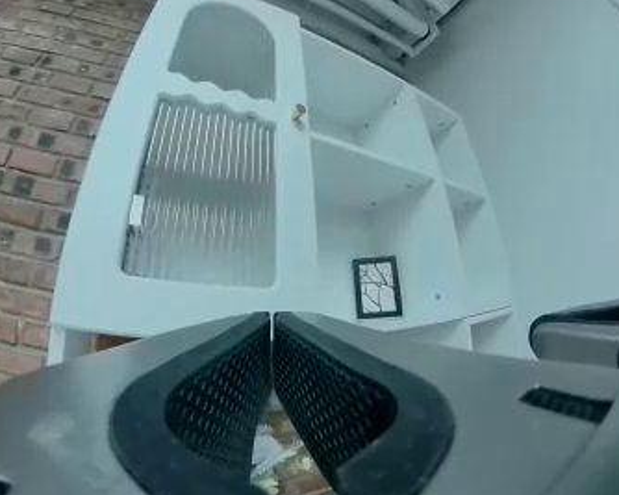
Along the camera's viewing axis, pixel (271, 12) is 447 mm out.
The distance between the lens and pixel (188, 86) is 318 mm.
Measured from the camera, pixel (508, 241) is 1042 mm away.
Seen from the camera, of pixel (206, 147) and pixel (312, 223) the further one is pixel (312, 223).
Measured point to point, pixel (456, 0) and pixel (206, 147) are 1635 mm apart.
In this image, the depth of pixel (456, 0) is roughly 1052 mm.
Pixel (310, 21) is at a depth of 1054 mm.
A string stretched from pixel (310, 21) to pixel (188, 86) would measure 1135 mm.
